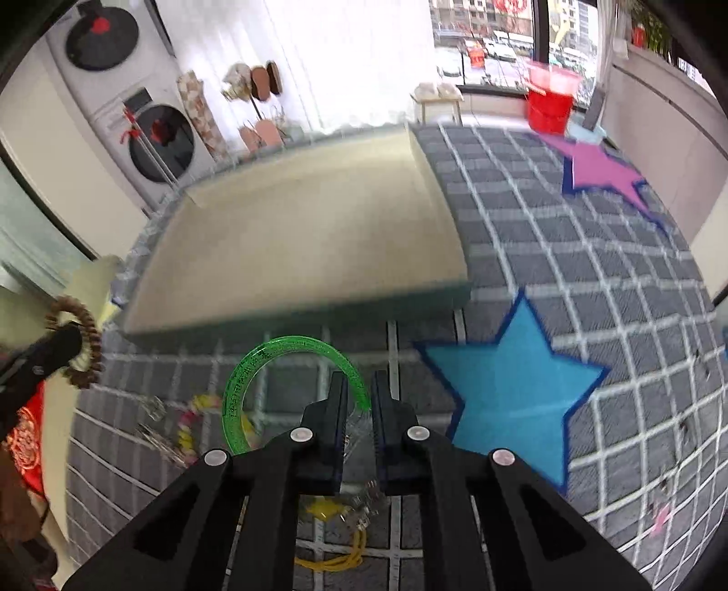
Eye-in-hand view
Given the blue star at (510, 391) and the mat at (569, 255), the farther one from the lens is the mat.
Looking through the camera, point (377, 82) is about 48.4 inches away.
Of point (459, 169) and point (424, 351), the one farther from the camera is point (459, 169).
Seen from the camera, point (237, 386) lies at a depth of 5.0 inches.
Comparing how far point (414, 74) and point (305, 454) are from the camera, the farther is point (414, 74).
